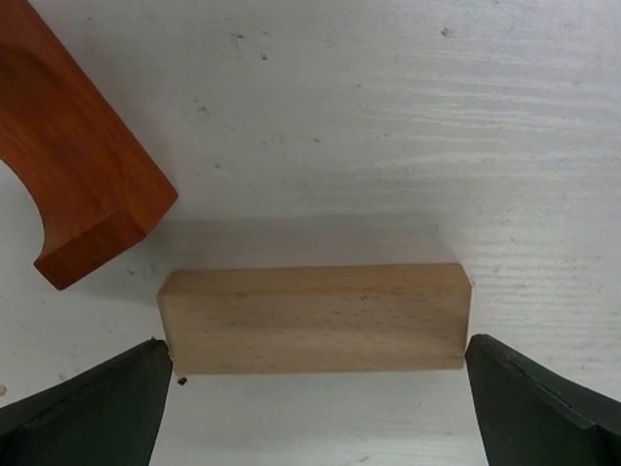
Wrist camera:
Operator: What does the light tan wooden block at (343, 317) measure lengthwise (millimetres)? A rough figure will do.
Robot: 89 mm.
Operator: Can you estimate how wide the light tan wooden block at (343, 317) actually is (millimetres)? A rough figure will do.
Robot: 31 mm.
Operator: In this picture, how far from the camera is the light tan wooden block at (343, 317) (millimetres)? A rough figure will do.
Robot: 150 mm.
